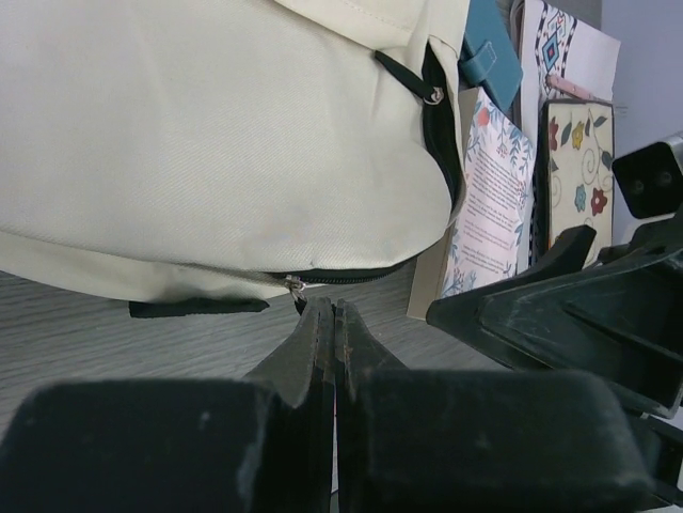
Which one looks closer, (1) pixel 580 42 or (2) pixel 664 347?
(2) pixel 664 347

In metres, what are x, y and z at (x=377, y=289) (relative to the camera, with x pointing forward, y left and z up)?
(0.320, -0.026, -0.023)

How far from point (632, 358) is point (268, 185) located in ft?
0.588

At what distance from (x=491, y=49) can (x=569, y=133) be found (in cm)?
19.9

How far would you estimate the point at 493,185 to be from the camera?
14.83 inches

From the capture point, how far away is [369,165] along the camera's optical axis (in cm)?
24.7

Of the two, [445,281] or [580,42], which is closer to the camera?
[445,281]

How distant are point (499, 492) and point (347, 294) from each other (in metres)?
0.279

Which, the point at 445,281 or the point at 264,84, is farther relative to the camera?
the point at 445,281

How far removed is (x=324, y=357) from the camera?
0.304 feet

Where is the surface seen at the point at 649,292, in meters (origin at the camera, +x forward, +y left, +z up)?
(0.176, -0.131, -0.014)

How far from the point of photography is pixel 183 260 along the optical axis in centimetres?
18.4

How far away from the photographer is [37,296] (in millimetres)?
182

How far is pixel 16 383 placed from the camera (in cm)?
17.9

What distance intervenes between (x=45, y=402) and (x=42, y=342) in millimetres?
189

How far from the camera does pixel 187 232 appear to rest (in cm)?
18.1

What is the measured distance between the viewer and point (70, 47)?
6.58 inches
